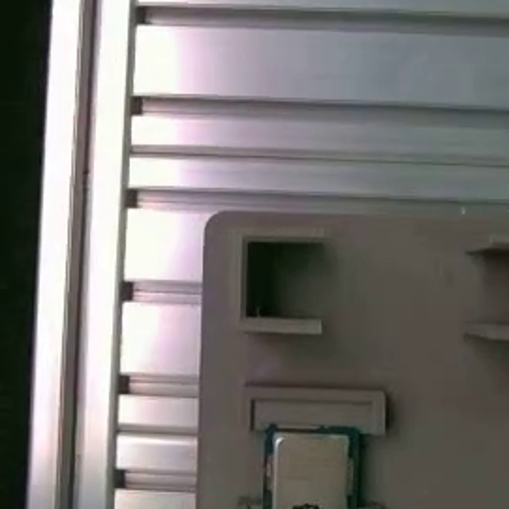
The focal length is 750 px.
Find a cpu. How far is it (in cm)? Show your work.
Pixel: (308, 466)
Endpoints: (266, 469), (357, 474)
Size in pixels = √((357 - 266)² + (474 - 469)²) = 91 px
Real size ≈ 3.6 cm
Distance = focal length × real size / size in pixels = 750 × 3.6 / 91 = 29.7 cm
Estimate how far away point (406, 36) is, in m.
0.32
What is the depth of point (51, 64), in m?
0.32
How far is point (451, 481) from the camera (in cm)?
30.4
